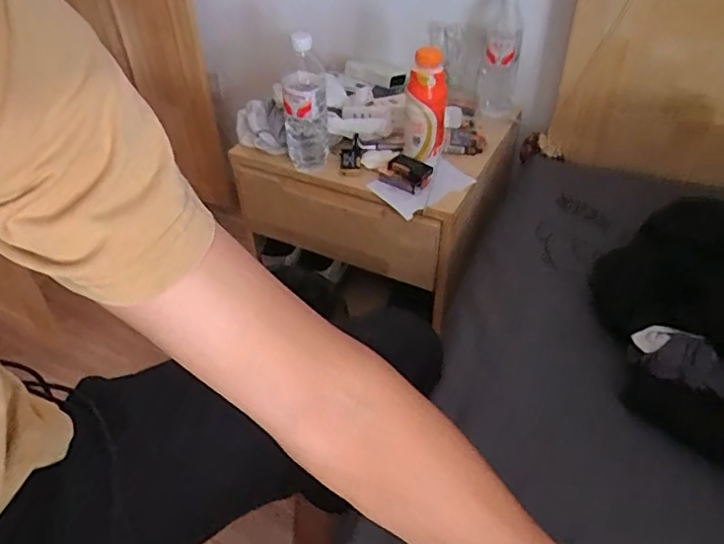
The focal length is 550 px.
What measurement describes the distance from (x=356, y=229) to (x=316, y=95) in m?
0.232

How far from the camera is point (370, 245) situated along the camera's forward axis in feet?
3.137

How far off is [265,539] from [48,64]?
0.912 meters

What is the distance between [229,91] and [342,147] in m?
0.692

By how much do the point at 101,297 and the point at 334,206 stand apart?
0.706 metres

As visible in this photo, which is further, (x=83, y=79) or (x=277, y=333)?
(x=277, y=333)

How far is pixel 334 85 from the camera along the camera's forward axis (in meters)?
1.103

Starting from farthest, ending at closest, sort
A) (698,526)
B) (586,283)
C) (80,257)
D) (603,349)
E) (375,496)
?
(586,283)
(603,349)
(698,526)
(375,496)
(80,257)

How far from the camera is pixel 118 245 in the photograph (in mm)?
249

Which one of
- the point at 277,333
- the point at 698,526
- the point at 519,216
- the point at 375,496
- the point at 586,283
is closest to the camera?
the point at 277,333

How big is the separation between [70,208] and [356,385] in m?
0.181

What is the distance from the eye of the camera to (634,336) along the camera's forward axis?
66.4cm

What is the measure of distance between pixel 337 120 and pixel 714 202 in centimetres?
62.3

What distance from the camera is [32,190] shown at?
234 mm

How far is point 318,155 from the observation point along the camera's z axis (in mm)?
955

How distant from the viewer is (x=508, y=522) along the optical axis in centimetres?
35.6

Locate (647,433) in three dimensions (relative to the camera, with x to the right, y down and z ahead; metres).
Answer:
(0.345, 0.195, 0.662)

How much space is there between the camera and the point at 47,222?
9.56 inches

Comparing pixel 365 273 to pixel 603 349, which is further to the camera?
pixel 365 273

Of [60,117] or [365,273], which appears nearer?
[60,117]

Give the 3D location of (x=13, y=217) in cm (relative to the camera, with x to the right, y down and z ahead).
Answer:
(-15.4, -2.4, 24.2)

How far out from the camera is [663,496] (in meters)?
0.625

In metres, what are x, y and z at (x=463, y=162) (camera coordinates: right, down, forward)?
(0.180, -0.195, 0.972)
